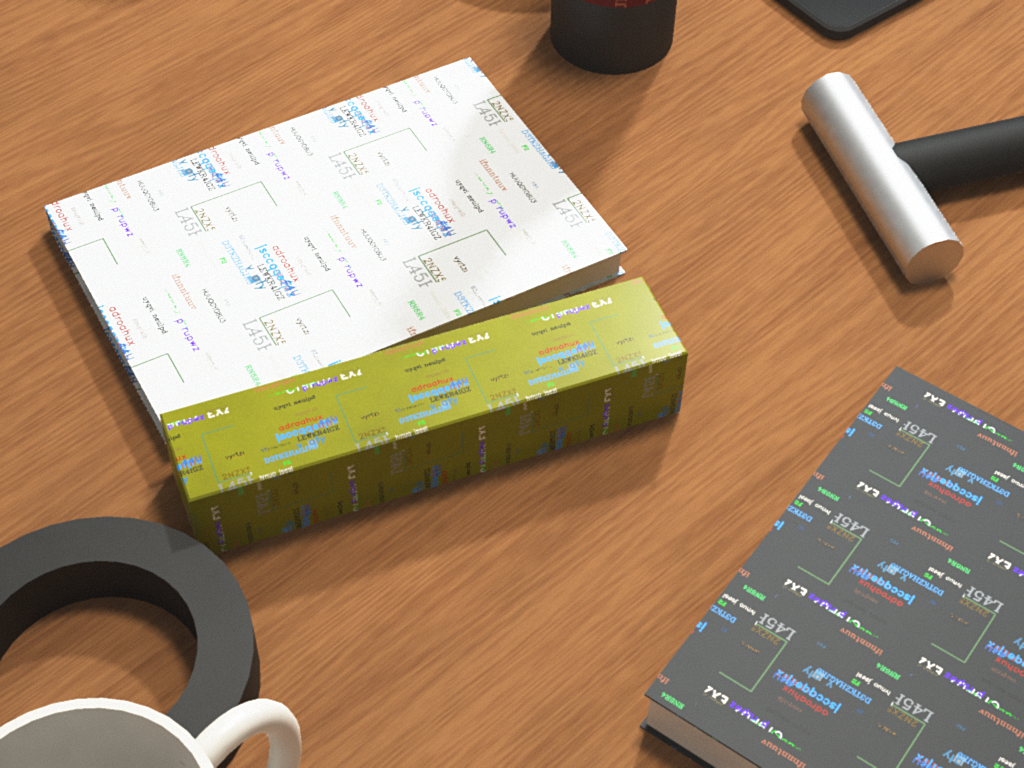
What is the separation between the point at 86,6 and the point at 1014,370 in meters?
0.474

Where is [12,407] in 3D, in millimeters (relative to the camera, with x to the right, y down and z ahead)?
(-200, 9, 690)

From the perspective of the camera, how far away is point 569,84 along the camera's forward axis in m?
0.817

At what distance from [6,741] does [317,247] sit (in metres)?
0.295

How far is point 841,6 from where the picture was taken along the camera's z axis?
0.844 metres

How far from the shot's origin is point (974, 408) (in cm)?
66.6

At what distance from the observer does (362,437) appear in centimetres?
63.5

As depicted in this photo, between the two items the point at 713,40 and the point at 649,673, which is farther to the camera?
the point at 713,40

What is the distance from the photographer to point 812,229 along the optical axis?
0.759 meters

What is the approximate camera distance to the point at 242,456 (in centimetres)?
62.9

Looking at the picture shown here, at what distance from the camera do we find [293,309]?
705 millimetres

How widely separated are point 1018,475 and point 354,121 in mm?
329

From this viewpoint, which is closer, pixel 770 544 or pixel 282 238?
pixel 770 544

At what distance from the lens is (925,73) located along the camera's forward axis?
2.709ft

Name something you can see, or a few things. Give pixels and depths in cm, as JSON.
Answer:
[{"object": "book", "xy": [330, 239], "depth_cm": 73.0}]

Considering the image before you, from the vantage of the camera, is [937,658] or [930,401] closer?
[937,658]

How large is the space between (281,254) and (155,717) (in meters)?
0.280

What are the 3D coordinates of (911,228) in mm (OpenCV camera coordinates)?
(168, -65, 726)
